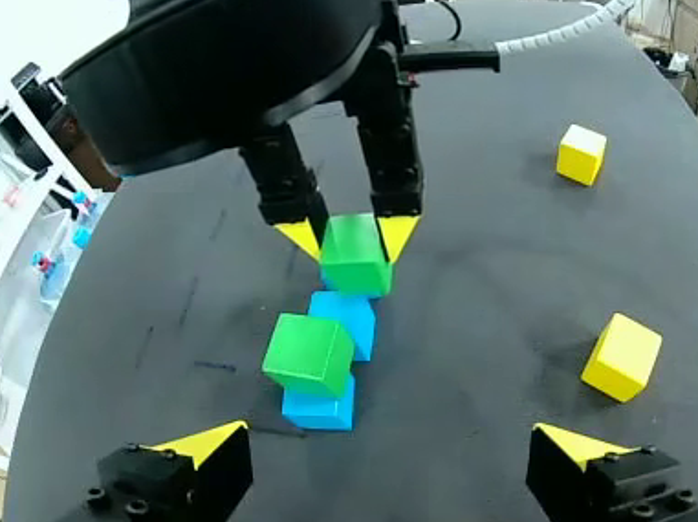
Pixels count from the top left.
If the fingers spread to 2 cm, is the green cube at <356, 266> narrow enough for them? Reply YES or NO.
NO
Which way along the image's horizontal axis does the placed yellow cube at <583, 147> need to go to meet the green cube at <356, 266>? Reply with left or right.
left
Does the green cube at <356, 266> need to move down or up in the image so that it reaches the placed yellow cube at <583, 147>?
up
